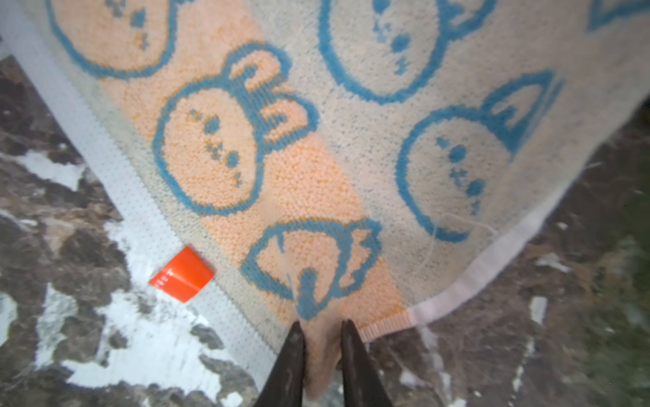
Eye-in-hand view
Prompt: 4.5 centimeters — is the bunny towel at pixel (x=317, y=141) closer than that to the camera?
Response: Nope.

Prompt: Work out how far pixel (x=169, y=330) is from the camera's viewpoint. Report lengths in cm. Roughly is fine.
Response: Approx. 9 centimeters.

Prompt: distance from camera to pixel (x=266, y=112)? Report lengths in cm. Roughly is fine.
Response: Approx. 8 centimeters.

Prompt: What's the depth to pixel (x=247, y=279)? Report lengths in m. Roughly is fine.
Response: Approx. 0.09 meters.

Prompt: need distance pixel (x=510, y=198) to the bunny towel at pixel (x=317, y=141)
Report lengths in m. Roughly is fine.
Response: Approx. 0.08 meters.

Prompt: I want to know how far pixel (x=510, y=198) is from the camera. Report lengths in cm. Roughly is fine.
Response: Approx. 9 centimeters.

